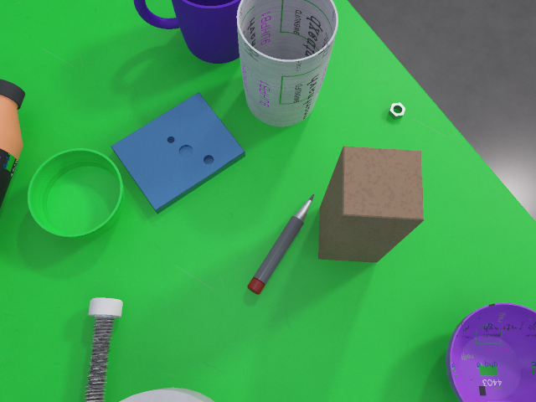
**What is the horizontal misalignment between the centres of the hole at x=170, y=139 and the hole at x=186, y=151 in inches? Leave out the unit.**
0.7

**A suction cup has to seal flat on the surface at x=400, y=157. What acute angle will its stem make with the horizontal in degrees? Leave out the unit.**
90

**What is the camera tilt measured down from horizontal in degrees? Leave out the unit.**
72

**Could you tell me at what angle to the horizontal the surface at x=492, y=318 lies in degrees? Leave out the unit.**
53

